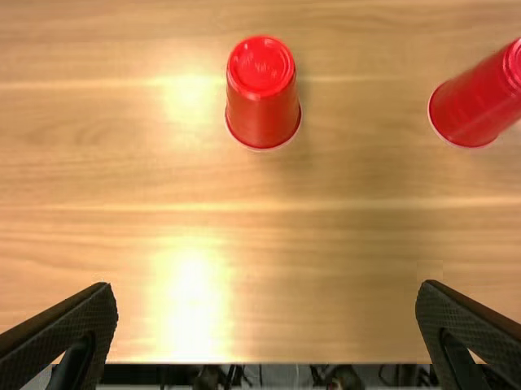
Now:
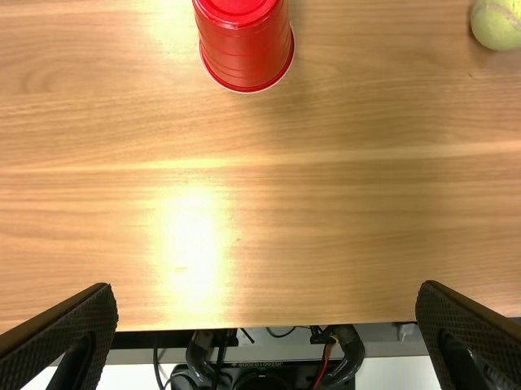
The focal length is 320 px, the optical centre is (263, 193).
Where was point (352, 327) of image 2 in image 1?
[353, 371]
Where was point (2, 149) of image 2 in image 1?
[50, 188]
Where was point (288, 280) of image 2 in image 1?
[292, 317]
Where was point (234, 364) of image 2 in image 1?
out of view
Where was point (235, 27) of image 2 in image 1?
[258, 97]
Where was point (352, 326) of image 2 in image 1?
[353, 369]
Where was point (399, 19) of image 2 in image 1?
[385, 98]
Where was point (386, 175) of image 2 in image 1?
[380, 223]
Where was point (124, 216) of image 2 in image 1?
[147, 251]
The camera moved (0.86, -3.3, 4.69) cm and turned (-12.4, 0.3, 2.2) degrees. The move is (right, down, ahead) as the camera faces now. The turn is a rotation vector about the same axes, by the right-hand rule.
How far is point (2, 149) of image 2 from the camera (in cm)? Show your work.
Same point in image 1: (50, 188)
Lens distortion: small
With the camera's turn undone = (50, 188) rotated by (12.4, -0.3, -2.2) degrees = (41, 126)
Shift in x = 41 - 2 = 39 px
Pixels from centre = 41 - 263 = -222 px
Depth = (focal length * move right - pixels from centre * move ahead) / shift = (320 * 0.86 - (-222) * 4.69) / 39 = (275.2 - (-1041.18)) / 39 = 1316.38 / 39 = 33.8 cm
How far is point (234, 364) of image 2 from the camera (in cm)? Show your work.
Same point in image 1: out of view, so can't triangulate
Estimated depth: about 35.1 cm
